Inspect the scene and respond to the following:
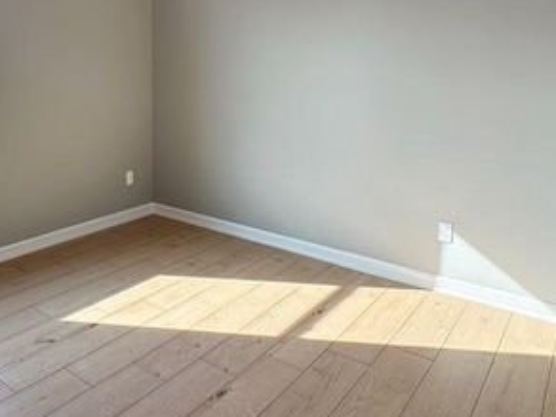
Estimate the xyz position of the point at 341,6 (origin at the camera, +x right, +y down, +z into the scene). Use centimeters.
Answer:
(38, -128, 313)

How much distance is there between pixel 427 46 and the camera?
295 centimetres

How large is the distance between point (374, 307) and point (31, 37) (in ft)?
8.80

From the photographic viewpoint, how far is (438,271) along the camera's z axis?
127 inches

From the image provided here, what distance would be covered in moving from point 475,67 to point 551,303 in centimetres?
125

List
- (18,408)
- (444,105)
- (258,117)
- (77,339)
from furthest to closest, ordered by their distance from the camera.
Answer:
(258,117), (444,105), (77,339), (18,408)

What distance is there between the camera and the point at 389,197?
129 inches

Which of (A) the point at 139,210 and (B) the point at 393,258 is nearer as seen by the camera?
(B) the point at 393,258

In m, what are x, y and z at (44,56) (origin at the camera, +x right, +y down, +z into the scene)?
(-1.61, -1.04, 3.11)

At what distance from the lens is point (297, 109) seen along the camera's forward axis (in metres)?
3.45

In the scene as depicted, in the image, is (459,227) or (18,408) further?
(459,227)

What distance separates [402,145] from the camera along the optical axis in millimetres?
3161

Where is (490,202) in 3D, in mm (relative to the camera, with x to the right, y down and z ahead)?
(1079, -72, 3004)

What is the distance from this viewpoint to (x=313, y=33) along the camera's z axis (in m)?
3.26

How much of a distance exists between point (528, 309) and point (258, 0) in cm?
240

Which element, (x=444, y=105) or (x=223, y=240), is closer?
(x=444, y=105)

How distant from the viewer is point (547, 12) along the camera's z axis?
2635 mm

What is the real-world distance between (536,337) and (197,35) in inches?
109

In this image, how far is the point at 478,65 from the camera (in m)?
2.85

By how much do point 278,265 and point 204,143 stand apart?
3.73ft

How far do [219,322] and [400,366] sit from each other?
843 mm

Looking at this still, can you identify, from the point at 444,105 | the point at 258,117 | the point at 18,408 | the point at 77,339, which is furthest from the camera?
the point at 258,117

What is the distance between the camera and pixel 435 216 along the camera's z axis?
3.18 meters
